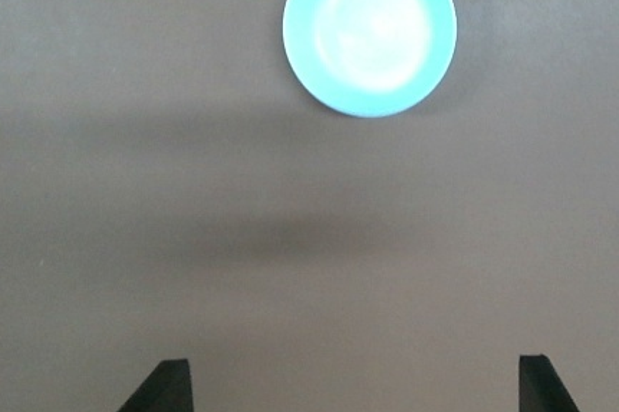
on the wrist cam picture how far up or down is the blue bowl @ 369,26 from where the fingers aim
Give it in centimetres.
Up 13.5 cm.
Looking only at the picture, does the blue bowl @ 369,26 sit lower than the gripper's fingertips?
No.
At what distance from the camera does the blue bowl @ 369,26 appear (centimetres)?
42.7 cm.
